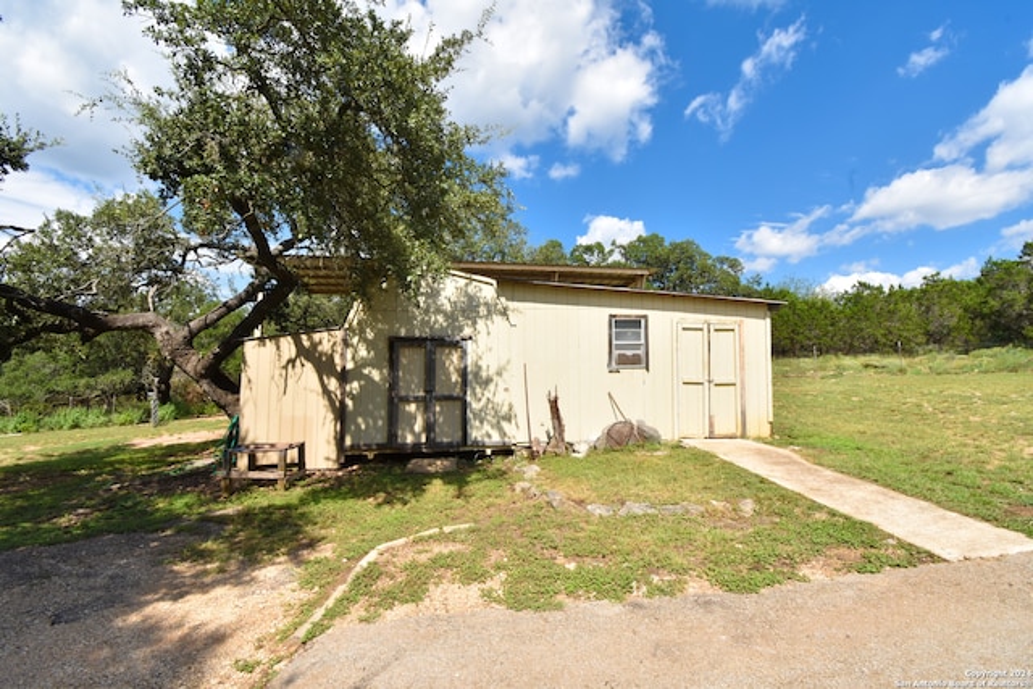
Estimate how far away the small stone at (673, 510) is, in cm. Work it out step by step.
Edges: (659, 509), (687, 509)
Physical size ≈ 28.9 cm
Size in the image = 687 - 659 = 28 px
Focal length ≈ 470 px
Depth = focal length * physical size / size in the image = 470 * 28.9 / 28 = 485.1 cm
